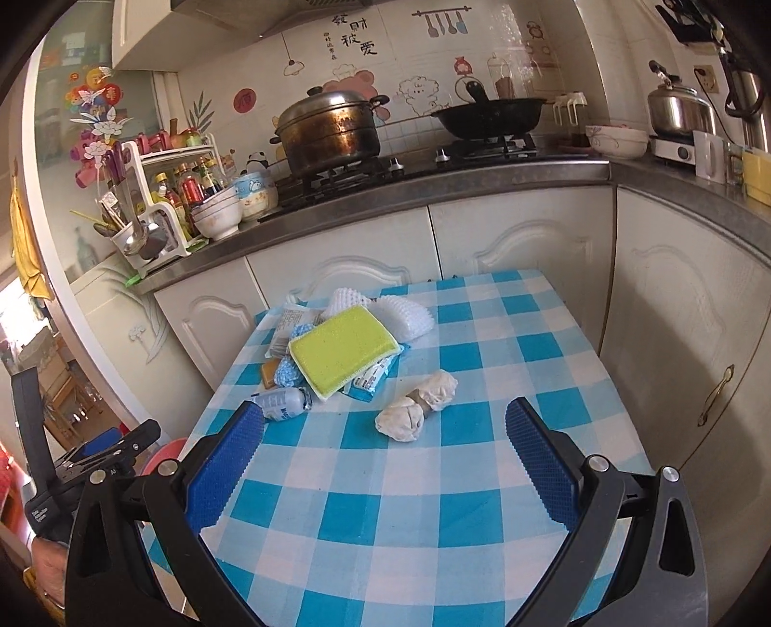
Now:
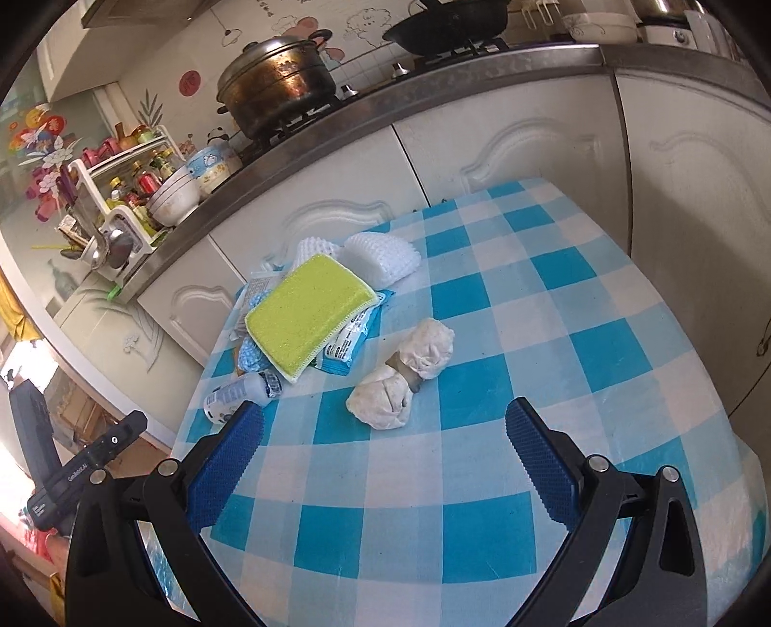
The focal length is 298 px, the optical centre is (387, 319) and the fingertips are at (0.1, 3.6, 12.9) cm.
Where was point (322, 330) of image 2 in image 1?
[356, 365]
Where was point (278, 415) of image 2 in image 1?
[307, 424]
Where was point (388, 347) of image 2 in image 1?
[405, 386]
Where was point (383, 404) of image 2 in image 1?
[406, 422]
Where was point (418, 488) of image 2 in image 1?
[423, 483]
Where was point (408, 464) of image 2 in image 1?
[416, 466]
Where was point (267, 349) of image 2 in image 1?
[307, 372]
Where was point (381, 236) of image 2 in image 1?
[408, 301]
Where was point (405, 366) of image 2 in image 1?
[421, 399]
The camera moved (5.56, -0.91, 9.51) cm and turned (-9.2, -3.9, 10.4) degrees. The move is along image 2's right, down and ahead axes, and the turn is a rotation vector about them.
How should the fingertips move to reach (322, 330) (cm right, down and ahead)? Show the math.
Same point in image 1: (356, 365)
Lens distortion: small
Without the rotation = (356, 365) rotated by (9.2, 3.9, -10.4) degrees = (381, 320)
Parallax in x = 381 − 322 = 59 px
Pixels from centre = 381 − 387 = -6 px
Depth = (focal length × move right − pixels from centre × move ahead) / parallax = (298 × 5.56 − (-6) × 9.51) / 59 = (1656.88 − (-57.06)) / 59 = 1713.94 / 59 = 29.0 cm
Right of the camera = (x − centre x) × depth / focal length = (322 − 387) × 29.0 / 298 = -6.3 cm
Down from the camera = (y − centre y) × depth / focal length = (330 − 319) × 29.0 / 298 = 1.1 cm
From the fingertips = (right, down, depth) − fingertips = (-6.3, 1.1, 29.0) − (0.1, 3.6, 12.9) = (-6.4, -2.5, 16.1) cm
Between the fingers? no
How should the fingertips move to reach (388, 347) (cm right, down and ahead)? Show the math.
Same point in image 1: (405, 386)
Lens distortion: small
Without the rotation = (405, 386) rotated by (9.2, 3.9, -10.4) degrees = (432, 332)
Parallax in x = 432 − 388 = 44 px
Pixels from centre = 432 − 387 = 45 px
Depth = (focal length × move right − pixels from centre × move ahead) / parallax = (298 × 5.56 − 45 × 9.51) / 44 = (1656.88 − 427.95) / 44 = 1228.93 / 44 = 27.9 cm
Right of the camera = (x − centre x) × depth / focal length = (388 − 387) × 27.9 / 298 = 0.1 cm
Down from the camera = (y − centre y) × depth / focal length = (347 − 319) × 27.9 / 298 = 2.6 cm
From the fingertips = (right, down, depth) − fingertips = (0.1, 2.6, 27.9) − (0.1, 3.6, 12.9) = (0.0, -1.0, 15.0) cm
Between the fingers? no
